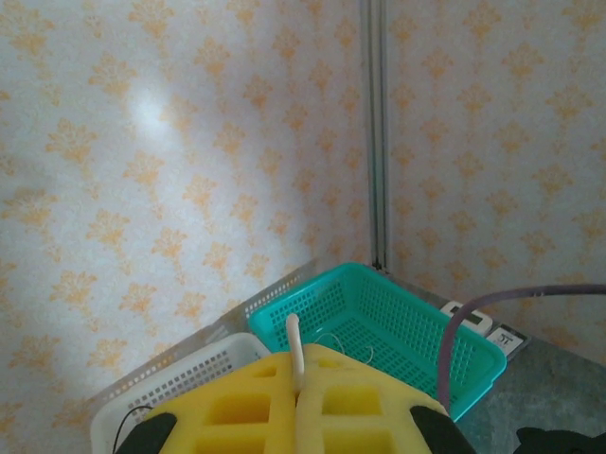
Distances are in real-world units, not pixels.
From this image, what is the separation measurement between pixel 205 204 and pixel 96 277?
0.191 m

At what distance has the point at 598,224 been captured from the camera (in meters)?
0.585

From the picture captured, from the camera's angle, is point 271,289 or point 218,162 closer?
point 218,162

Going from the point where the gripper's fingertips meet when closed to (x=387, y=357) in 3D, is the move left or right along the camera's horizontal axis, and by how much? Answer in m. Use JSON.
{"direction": "right", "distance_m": 0.162}

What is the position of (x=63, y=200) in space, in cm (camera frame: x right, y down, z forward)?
(-29.4, -3.4, 46.2)

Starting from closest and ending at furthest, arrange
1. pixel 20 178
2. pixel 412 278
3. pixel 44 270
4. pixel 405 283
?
pixel 20 178
pixel 44 270
pixel 405 283
pixel 412 278

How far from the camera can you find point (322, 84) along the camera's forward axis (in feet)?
2.264

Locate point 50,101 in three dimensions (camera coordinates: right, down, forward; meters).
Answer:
(-0.285, -0.146, 0.425)

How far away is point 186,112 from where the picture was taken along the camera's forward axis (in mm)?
535

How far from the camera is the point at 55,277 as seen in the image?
18.93 inches

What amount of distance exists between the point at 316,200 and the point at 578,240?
464 mm

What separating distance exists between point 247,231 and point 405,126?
39.0cm

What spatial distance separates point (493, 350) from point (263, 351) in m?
0.348

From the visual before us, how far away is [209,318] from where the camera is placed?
0.671 metres

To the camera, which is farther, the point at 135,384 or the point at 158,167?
the point at 135,384

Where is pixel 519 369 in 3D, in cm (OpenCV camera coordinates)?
(37.4, 24.0, 62.5)

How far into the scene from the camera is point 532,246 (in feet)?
2.217

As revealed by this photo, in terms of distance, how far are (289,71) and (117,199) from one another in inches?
13.71

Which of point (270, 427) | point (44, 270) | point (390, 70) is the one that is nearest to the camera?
point (270, 427)

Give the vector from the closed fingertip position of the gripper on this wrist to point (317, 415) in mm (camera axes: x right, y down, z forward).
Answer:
(2, -4, -32)

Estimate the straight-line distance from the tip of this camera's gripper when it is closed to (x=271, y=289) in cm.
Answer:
67.3

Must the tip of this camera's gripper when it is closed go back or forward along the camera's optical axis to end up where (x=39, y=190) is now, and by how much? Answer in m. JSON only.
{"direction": "forward", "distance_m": 0.348}

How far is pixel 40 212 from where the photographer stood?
1.471ft

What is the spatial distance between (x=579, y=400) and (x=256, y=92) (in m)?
0.697

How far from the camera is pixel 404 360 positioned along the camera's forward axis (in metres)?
0.667

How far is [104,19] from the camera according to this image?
0.437 meters

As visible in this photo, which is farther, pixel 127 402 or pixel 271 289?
pixel 271 289
